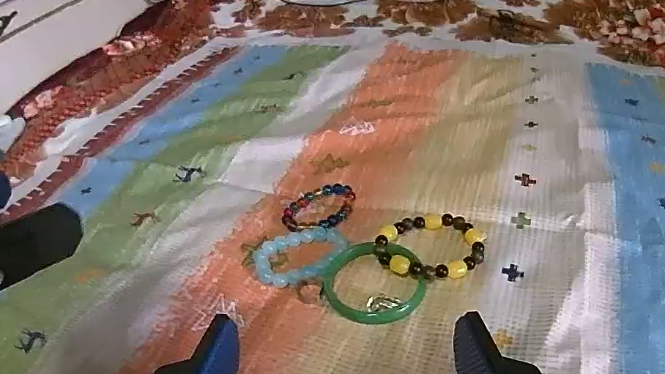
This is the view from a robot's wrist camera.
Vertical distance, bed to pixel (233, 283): 0.0 cm.
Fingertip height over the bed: 12.8 cm.
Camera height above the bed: 23.8 cm.
